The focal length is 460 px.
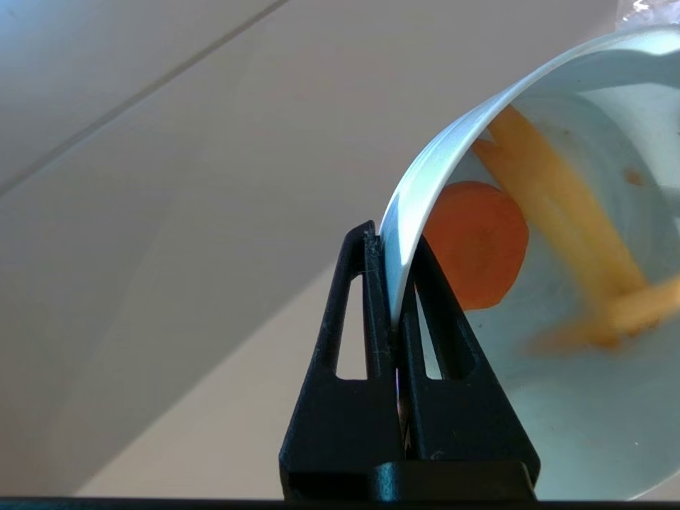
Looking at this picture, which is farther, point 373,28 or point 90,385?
point 373,28

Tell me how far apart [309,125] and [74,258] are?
0.21 m

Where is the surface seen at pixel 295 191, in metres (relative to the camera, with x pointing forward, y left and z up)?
(0.353, 0.034, 0.048)

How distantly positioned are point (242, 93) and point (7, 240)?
22.0cm

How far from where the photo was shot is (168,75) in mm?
391

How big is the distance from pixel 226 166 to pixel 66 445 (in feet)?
0.75

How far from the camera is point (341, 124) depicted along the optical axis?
365 millimetres

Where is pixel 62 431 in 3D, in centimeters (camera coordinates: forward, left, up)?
(31.7, 19.3, -12.3)

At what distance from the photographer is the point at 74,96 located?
1.293ft

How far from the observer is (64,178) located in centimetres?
37.4

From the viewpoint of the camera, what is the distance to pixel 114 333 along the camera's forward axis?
1.095ft

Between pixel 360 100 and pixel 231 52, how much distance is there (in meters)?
0.12

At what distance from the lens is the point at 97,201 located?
365mm

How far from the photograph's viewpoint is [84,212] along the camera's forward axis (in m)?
0.36

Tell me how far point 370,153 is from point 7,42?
34.8cm

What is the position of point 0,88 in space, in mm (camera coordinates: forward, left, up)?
(404, 297, 146)

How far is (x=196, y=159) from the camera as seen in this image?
0.37 m

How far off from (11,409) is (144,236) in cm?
15.2

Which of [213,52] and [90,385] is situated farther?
[213,52]

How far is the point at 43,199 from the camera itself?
0.37 meters
